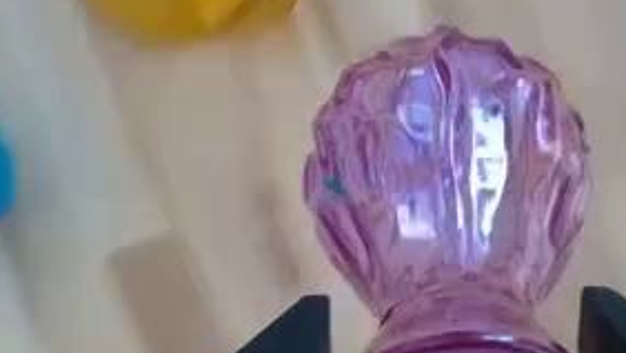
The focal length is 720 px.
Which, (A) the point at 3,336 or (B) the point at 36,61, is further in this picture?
(A) the point at 3,336

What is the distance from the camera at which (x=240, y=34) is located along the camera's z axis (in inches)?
12.32

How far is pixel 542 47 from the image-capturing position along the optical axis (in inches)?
11.34

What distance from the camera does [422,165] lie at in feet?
0.401

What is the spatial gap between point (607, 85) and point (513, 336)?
8.98 inches

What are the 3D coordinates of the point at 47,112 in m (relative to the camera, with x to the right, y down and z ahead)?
(-0.117, -0.028, 0.336)

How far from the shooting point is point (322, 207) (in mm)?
136

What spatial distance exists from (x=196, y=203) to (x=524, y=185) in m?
0.226

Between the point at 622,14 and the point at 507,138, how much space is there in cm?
19.0

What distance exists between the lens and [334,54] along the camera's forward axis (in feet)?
1.004

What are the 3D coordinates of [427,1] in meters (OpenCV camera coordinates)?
(0.047, -0.072, 0.295)

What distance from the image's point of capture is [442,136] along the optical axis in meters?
0.124

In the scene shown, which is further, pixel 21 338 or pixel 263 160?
pixel 21 338

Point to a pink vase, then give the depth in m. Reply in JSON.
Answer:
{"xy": [442, 192], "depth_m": 0.119}

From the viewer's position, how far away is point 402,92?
0.130 metres

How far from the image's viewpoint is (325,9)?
0.998 ft

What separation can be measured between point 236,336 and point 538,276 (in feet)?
0.775

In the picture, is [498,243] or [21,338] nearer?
[498,243]
